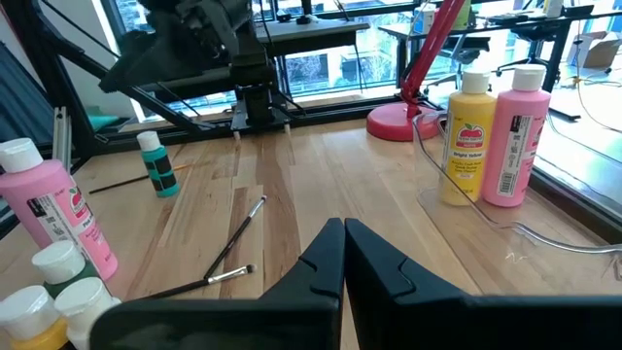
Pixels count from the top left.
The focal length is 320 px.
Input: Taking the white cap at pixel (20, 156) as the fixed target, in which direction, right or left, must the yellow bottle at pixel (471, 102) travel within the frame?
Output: Left.
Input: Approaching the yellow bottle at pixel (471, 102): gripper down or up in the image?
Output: Up.
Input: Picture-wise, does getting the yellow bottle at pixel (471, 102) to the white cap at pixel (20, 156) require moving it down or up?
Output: Down.
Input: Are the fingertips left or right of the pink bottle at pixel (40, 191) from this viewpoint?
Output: Right.
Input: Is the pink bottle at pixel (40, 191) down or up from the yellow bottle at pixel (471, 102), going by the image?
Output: Down.
